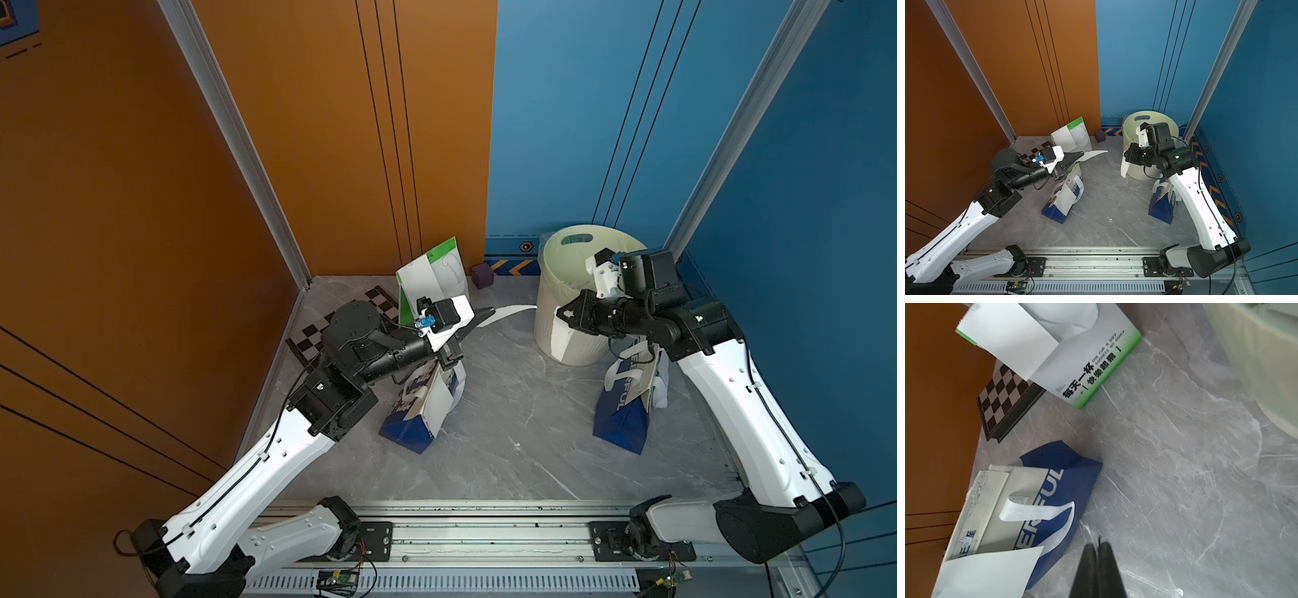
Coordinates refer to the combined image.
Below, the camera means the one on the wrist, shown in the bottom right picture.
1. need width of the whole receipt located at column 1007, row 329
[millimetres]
Around 86 mm across.
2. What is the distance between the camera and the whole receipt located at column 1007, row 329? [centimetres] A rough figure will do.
Close to 38 cm.
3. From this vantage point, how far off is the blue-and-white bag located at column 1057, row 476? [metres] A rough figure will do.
That's 0.35 m.
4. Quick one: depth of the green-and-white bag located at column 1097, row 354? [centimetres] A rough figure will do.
Looks like 47 cm.
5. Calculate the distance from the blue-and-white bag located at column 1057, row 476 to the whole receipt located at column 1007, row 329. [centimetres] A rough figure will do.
Estimated: 23 cm.
